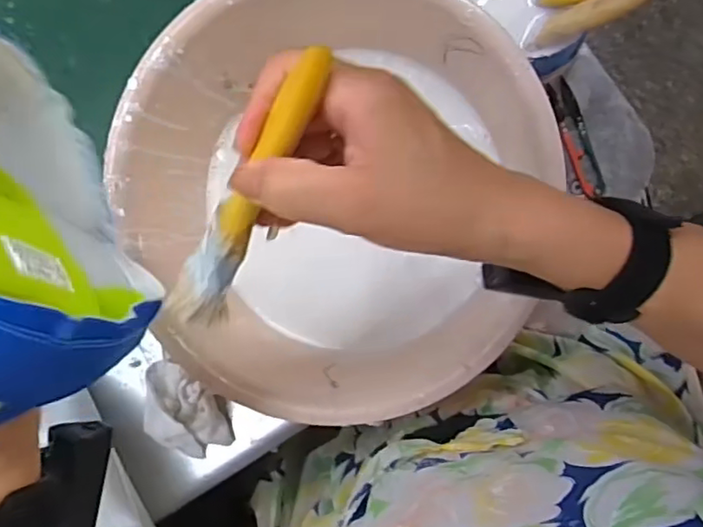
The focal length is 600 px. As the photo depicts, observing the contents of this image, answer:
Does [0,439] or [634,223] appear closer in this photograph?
[634,223]

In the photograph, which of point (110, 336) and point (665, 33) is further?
point (665, 33)

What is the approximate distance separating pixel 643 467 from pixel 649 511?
36 mm

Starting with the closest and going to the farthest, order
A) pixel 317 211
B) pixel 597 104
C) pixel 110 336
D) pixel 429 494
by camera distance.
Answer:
pixel 317 211 < pixel 110 336 < pixel 429 494 < pixel 597 104

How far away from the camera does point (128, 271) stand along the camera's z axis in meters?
0.384

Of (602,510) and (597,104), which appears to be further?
(597,104)

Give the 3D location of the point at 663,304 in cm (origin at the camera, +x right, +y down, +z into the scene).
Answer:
(14.4, 1.9, 26.6)

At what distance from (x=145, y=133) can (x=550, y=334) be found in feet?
1.169

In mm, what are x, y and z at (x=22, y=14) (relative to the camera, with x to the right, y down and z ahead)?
(-316, -242, 619)

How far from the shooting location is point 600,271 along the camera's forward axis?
0.263 m

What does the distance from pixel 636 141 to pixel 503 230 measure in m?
0.317

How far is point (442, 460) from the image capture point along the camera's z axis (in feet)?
1.166

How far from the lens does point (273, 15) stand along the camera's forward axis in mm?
434

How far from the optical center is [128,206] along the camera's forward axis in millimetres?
450

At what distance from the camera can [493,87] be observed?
42.3cm

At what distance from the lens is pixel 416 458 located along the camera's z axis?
1.213 feet

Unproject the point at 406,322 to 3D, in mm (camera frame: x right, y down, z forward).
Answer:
(47, 49, 496)

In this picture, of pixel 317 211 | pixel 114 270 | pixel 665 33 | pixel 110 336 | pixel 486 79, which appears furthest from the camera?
pixel 665 33

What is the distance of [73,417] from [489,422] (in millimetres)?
361

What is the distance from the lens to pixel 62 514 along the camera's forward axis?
0.366 m

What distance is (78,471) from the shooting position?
0.377 metres

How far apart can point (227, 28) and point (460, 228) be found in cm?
27.5

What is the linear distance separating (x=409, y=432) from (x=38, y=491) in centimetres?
25.5
